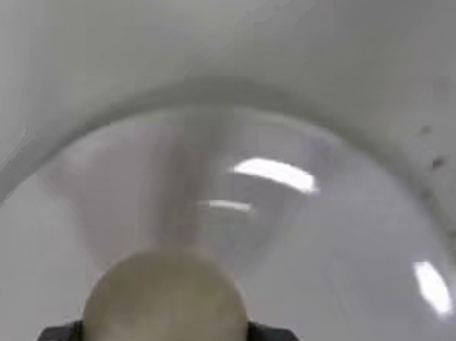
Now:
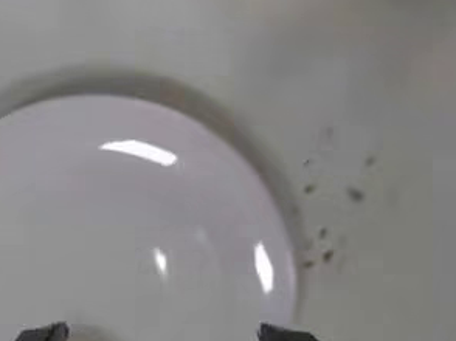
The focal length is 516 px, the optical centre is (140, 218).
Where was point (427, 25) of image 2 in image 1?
out of view
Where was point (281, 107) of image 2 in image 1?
[372, 72]
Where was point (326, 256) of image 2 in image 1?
out of view
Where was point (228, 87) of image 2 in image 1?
[300, 66]
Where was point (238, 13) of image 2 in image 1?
out of view
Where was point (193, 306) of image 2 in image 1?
out of view
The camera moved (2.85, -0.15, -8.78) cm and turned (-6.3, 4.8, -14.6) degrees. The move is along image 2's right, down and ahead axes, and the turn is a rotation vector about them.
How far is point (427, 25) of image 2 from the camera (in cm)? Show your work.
In image 1: out of view, so can't triangulate
Estimated depth: about 40.6 cm
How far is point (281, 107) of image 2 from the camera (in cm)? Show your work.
In image 1: (372, 72)
Lens distortion: small
Without the rotation = (372, 72) rotated by (6.3, -4.8, 14.6) degrees = (364, 74)
Parallax in x = 364 - 281 = 83 px
Pixels from centre = 364 - 140 = 224 px
Depth = (focal length * move right - pixels from centre * move ahead) / parallax = (516 * 2.85 - 224 * (-8.78)) / 83 = (1470.6 - (-1966.72)) / 83 = 3437.32 / 83 = 41.4 cm
